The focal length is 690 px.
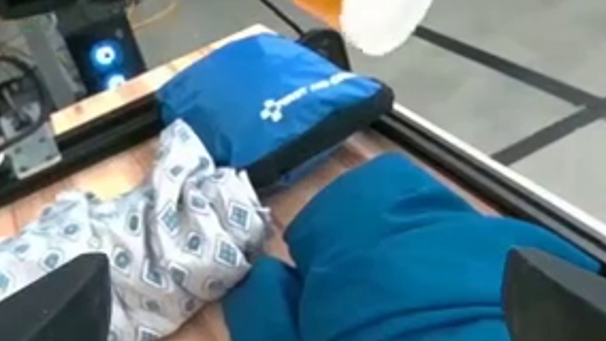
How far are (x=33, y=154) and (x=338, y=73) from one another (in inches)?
13.96

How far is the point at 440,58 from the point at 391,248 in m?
2.373

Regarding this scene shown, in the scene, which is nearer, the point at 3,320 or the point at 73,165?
the point at 3,320

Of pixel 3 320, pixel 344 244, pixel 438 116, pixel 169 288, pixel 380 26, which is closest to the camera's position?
pixel 3 320

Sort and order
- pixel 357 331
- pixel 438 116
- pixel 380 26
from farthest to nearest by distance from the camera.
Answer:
pixel 438 116 > pixel 357 331 > pixel 380 26

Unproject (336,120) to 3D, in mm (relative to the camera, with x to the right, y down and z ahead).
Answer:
(27, -43, 603)

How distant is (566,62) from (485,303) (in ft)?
7.401

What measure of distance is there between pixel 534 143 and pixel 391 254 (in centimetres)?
181.4

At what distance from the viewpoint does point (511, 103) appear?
230.9cm

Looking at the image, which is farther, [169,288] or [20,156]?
[20,156]

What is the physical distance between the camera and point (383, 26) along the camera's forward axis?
0.237 m

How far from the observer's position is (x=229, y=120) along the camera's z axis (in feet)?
2.024

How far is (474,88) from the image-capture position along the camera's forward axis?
8.015ft

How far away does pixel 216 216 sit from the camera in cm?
49.4

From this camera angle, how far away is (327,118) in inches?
23.56

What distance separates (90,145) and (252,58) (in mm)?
221

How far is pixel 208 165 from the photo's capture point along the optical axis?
52.6 cm

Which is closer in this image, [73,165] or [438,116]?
[73,165]

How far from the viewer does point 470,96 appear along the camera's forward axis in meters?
2.394

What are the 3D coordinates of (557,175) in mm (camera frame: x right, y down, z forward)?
(697, 15, 1952)

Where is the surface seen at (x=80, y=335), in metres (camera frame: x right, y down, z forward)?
(-0.030, 0.022, 0.090)

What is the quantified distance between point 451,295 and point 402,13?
7.14 inches

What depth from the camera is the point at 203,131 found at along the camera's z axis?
0.638m
